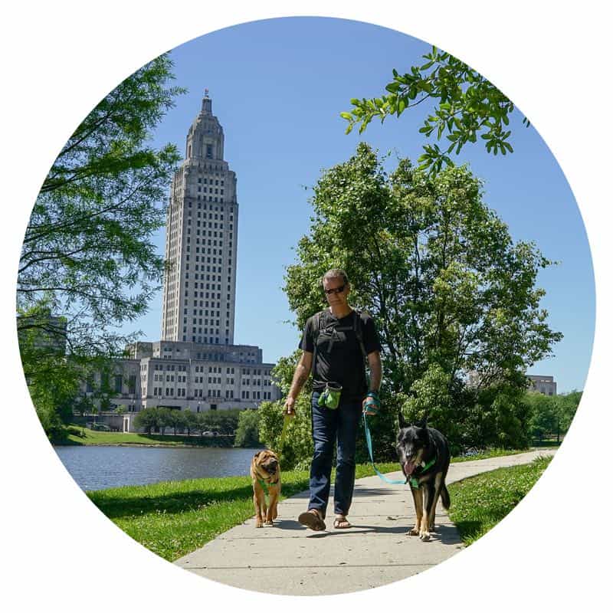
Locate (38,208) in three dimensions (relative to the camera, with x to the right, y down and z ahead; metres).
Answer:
(-3.78, -1.38, 10.23)

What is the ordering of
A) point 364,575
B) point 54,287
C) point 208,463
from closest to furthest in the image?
1. point 364,575
2. point 54,287
3. point 208,463

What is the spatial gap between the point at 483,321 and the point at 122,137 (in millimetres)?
10587

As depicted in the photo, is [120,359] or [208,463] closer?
[120,359]

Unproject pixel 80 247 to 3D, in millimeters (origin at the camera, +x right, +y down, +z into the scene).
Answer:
(-3293, -864, 10547)

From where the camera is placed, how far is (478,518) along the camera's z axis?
6.18 m

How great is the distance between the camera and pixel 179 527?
657 cm

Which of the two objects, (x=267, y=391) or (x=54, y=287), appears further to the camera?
(x=267, y=391)

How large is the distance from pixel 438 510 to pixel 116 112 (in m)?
7.73

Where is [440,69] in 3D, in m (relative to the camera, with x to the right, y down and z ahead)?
(1.40, -2.46, 7.54)

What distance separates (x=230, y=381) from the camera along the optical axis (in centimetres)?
1473

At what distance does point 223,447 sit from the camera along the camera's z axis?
15.4 metres

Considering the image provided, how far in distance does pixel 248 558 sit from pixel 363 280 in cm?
1249

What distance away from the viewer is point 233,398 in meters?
15.9

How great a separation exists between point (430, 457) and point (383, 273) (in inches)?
476

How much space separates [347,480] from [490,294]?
1320cm

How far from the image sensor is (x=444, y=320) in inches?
719

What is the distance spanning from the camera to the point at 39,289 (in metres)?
10.3

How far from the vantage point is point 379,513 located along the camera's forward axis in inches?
260

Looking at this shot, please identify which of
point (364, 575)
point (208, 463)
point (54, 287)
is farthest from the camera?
point (208, 463)

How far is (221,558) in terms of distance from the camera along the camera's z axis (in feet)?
17.1

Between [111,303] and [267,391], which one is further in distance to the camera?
[267,391]

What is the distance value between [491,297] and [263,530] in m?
13.4
